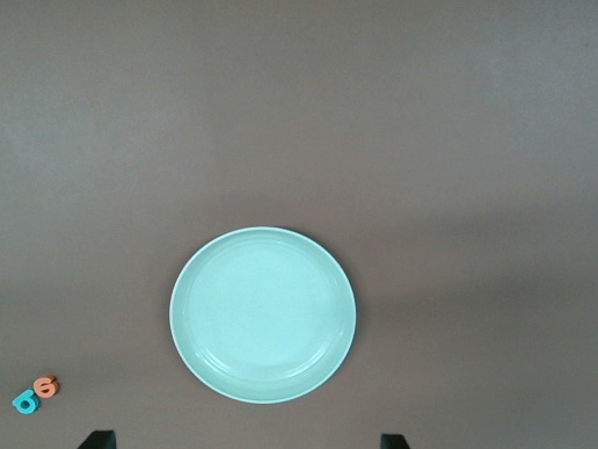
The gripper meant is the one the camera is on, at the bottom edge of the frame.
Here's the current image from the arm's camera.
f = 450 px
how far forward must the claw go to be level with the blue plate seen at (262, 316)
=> 33.7 cm
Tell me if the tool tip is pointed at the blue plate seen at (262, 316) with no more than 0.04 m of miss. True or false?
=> true
